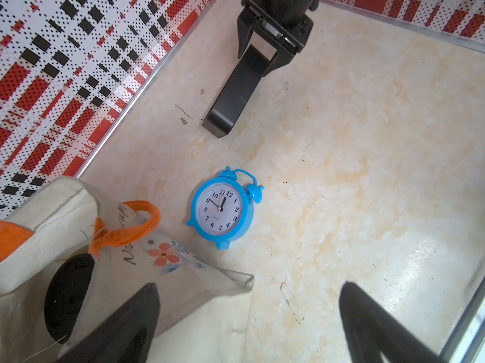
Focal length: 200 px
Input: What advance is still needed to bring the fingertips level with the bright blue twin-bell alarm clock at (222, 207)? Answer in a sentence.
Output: The bright blue twin-bell alarm clock at (222, 207) lies ahead of the gripper tips, along the gripper axis, by 23.7 cm.
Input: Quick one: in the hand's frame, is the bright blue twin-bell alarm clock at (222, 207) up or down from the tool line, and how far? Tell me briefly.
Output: The gripper should go 11.5 cm down.
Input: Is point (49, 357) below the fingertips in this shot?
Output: Yes.
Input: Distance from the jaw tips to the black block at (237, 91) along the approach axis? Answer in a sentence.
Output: The black block at (237, 91) lies ahead of the gripper tips, along the gripper axis, by 30.6 cm.
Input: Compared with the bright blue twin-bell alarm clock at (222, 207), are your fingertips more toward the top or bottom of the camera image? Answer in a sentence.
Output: The fingertips are nearer the bottom of the camera image than the bright blue twin-bell alarm clock at (222, 207).
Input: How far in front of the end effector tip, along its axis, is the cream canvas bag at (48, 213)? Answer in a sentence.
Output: Looking down the gripper's axis, the fingertips are behind the cream canvas bag at (48, 213) by 11.6 cm.
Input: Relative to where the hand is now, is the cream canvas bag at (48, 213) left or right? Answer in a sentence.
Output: The cream canvas bag at (48, 213) lies to the gripper's left.
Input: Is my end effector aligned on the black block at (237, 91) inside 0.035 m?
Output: no
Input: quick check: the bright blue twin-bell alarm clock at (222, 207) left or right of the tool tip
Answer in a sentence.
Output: To grasp the bright blue twin-bell alarm clock at (222, 207), the jaws have to slide left.
